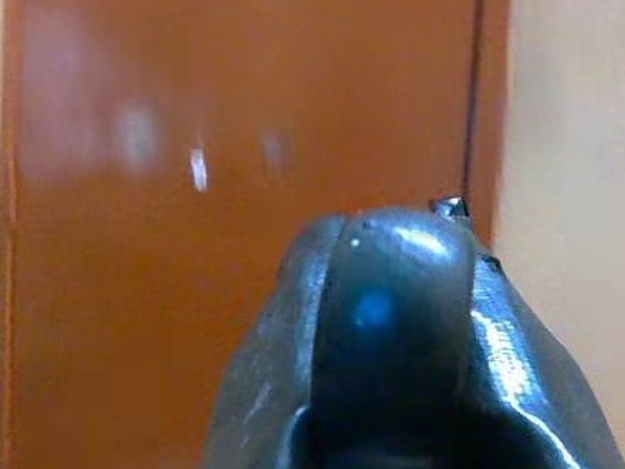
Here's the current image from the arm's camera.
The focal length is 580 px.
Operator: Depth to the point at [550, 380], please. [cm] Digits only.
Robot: 6.2
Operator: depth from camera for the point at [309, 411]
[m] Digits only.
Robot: 0.060
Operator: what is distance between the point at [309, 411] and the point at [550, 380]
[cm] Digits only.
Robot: 2.6
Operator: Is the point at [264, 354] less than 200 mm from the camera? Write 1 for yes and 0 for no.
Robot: 1
